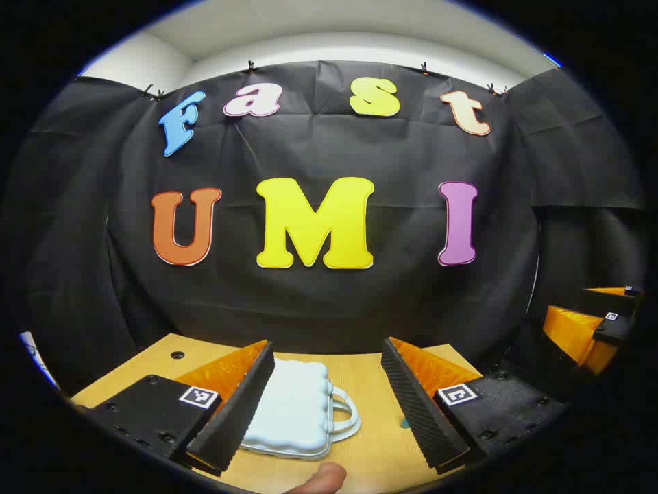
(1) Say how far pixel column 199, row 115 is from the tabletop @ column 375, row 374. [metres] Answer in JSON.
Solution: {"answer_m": 1.21}
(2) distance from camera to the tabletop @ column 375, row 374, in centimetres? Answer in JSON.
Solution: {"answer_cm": 54}
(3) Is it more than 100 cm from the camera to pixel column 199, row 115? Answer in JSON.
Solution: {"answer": false}
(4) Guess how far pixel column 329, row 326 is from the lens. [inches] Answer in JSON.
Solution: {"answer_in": 25}
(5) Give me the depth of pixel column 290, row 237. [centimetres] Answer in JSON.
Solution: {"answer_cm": 61}
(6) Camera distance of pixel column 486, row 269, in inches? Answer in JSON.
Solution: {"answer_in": 24}
